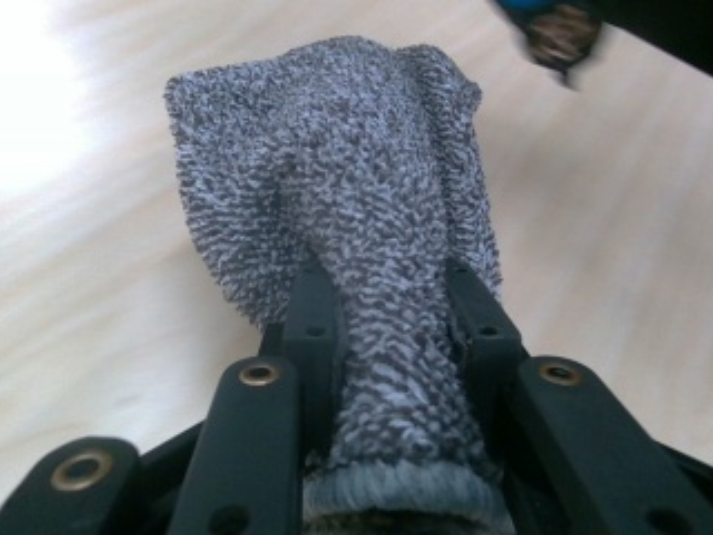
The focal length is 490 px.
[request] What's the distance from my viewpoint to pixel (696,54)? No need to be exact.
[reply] 15 in
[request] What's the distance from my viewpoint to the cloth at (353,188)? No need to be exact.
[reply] 4 in
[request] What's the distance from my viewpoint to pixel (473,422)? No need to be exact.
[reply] 3 in
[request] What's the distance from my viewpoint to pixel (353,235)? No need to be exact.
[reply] 4 in
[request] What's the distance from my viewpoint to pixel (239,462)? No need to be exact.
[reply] 2 in
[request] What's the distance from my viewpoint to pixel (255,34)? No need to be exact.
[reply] 11 in
